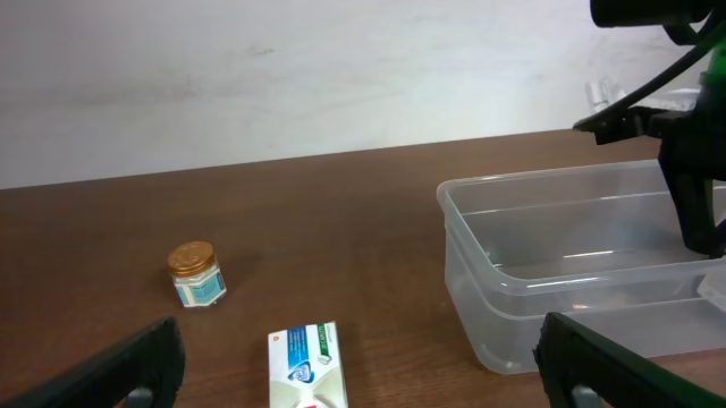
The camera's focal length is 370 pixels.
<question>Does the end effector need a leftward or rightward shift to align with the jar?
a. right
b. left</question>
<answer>b.</answer>
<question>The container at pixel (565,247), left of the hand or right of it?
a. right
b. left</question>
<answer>a.</answer>
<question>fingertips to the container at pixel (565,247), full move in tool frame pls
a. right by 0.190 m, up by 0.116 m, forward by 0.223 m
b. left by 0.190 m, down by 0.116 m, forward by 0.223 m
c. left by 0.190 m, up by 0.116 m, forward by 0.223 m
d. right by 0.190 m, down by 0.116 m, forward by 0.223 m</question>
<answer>d.</answer>
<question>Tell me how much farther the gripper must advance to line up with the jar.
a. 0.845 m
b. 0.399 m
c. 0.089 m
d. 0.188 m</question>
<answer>d.</answer>
